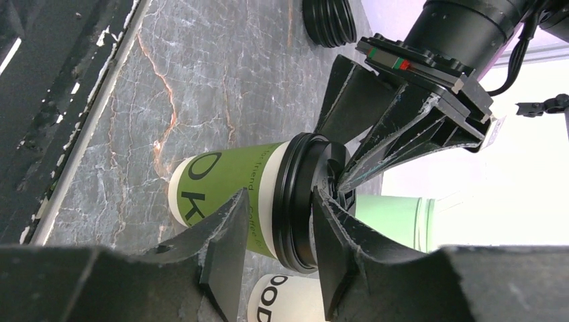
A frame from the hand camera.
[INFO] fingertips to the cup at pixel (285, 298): 18 centimetres
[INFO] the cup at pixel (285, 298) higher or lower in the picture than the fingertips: lower
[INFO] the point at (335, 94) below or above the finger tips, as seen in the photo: above
